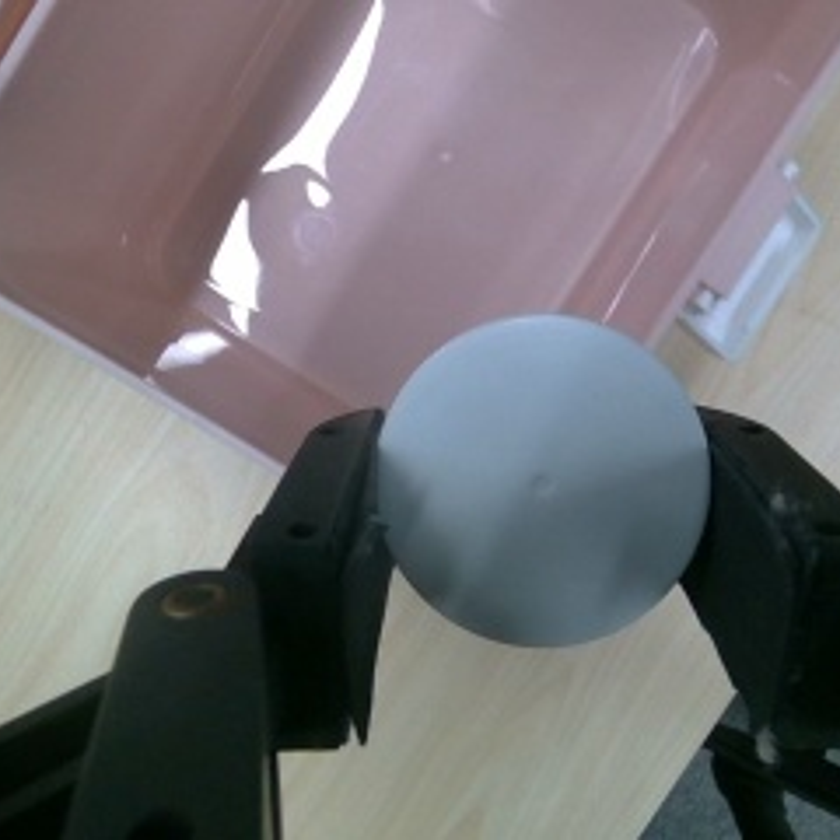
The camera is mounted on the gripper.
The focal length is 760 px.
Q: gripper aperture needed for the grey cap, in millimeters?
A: ~39mm
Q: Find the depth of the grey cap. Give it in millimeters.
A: ~89mm
